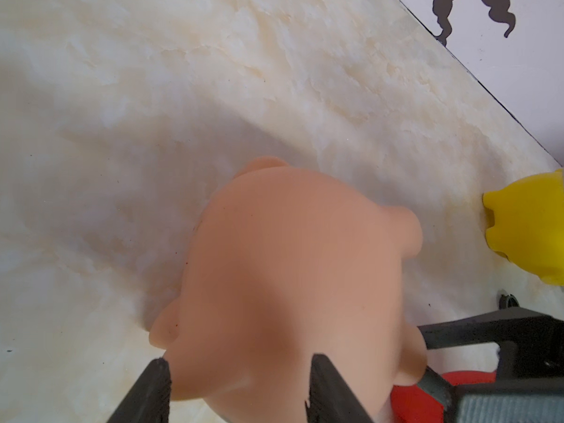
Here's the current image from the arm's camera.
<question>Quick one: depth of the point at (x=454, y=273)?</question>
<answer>Approx. 14.3 in.</answer>
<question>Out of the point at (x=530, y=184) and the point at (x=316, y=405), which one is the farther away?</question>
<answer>The point at (x=530, y=184).</answer>
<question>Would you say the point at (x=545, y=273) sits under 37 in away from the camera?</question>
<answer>Yes.</answer>
